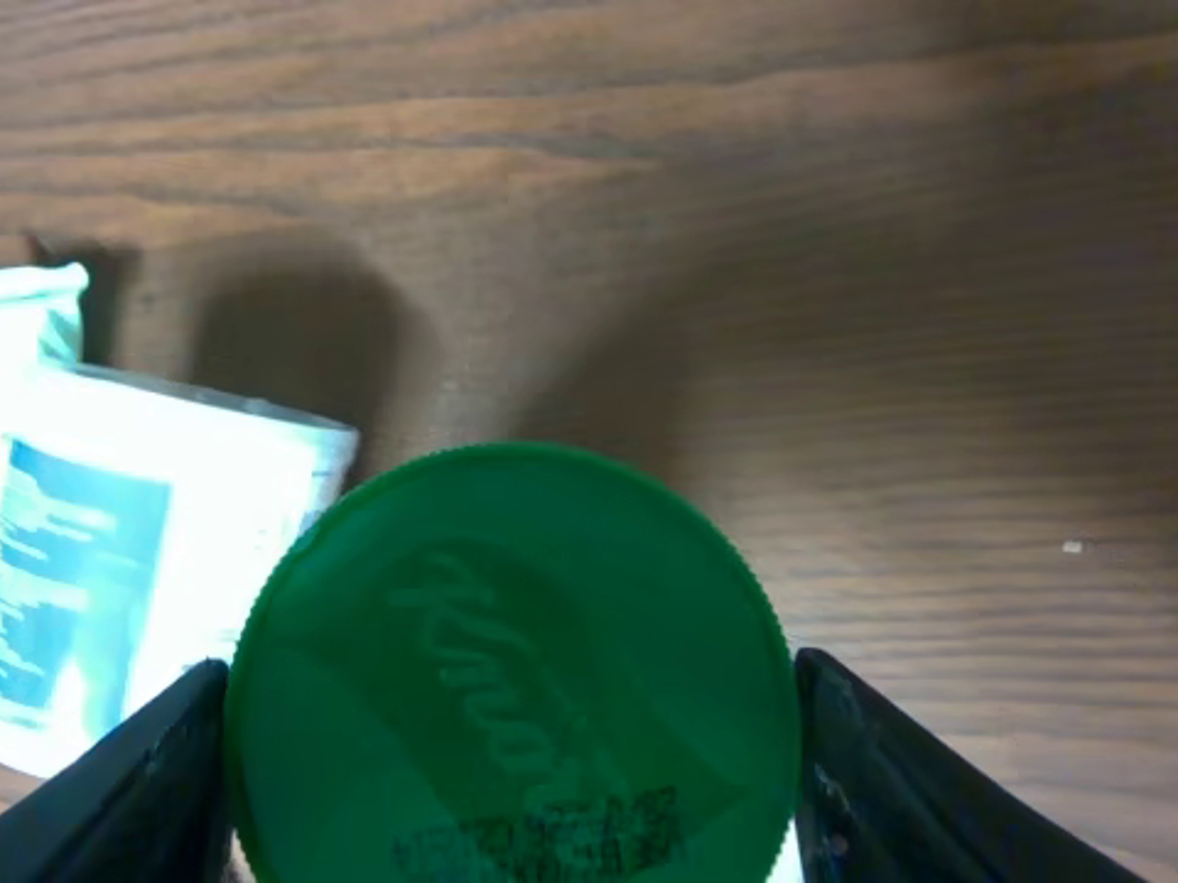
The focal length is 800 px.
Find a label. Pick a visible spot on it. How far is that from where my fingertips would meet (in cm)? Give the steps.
Where the fingertips would meet: pixel (498, 730), depth ≈ 9.5 cm
Label: pixel (79, 528), depth ≈ 16.1 cm
Ahead = object depth - fingertip depth = 16.1 - 9.5 = 6.6 cm
Right of the fingertips ≈ -8.5 cm
Down from the fingertips ≈ -1.6 cm
Distance = √(ahead² + right² + down²) = √(6.6² + (-8.5)² + (-1.6)²) = 10.9 cm
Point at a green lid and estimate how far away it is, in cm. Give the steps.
Location: (511, 712)
Edge pixels: (234, 663), (789, 663)
Apparent size = 789 - 234 = 555 px
Real size ≈ 6.0 cm
Distance = focal length × real size / apparent size = 800 × 6.0 / 555 = 8.6 cm
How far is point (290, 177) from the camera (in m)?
0.242
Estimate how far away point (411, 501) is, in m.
0.089
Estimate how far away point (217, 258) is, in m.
0.247
